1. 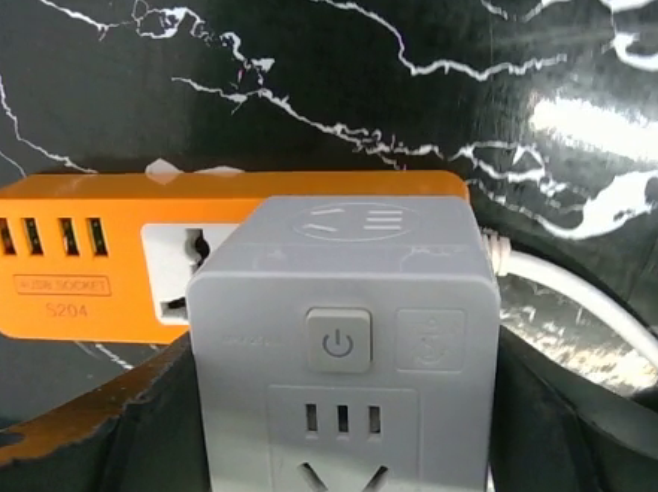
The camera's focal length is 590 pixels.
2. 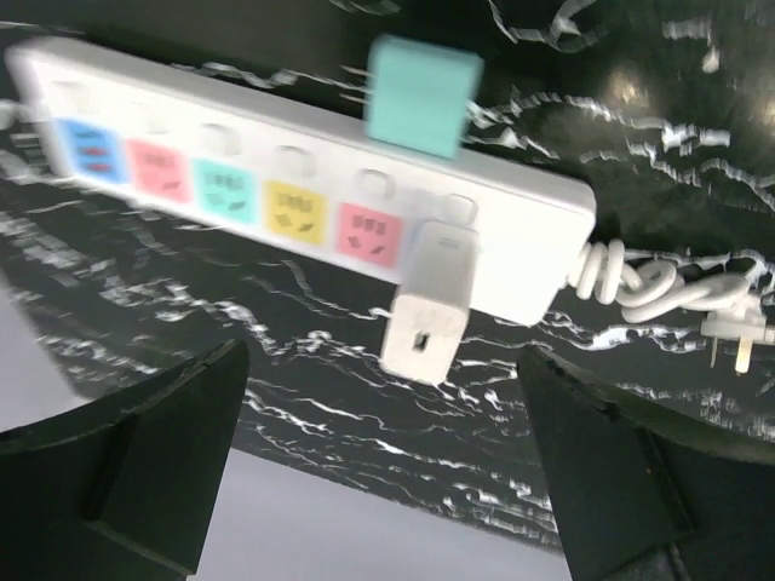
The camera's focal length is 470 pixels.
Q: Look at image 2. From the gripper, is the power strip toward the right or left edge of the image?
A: left
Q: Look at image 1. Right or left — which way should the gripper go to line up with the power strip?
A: left
